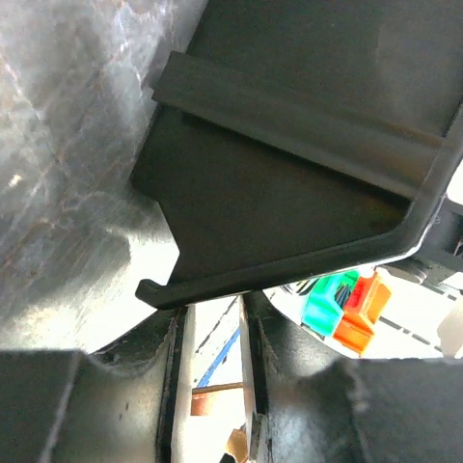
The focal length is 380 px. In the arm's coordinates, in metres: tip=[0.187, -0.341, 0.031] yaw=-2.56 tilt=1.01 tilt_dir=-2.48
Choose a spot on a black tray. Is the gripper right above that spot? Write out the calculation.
Black tray: at (315, 124)
Where the gripper would land: (164, 255)
Error right in the picture ≈ 0.001 m
Error up in the picture ≈ 0.077 m
Picture right, in the arm's axes = (cos(yaw), sin(yaw)) = (cos(-2.56), sin(-2.56)) = (-0.836, -0.549)
Picture up, in the arm's axes = (-sin(yaw), cos(yaw)) = (0.549, -0.836)
Move = error right × picture right + error up × picture up = 0.001 × (-0.836, -0.549) + 0.077 × (0.549, -0.836) = (0.041, -0.065) m
Goal = tip + move = (0.187, -0.341) + (0.041, -0.065) = (0.228, -0.406) m
Length of the move = √(0.041² + (-0.065)²) = 0.077 m
Lined up (within 0.02 m)? 0.077 ≥ 0.02, so no
